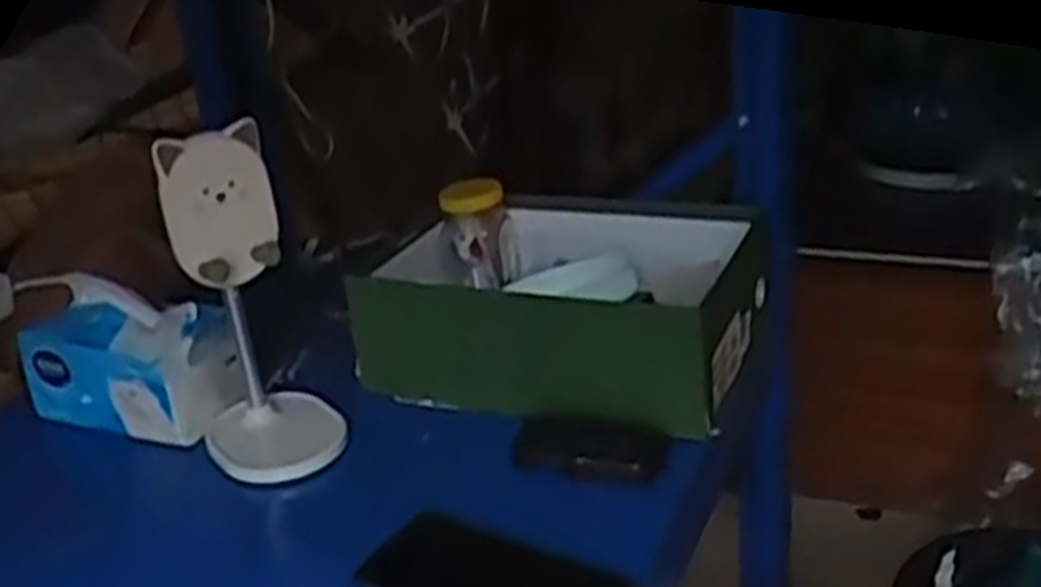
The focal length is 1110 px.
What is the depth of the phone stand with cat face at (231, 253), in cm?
83.7
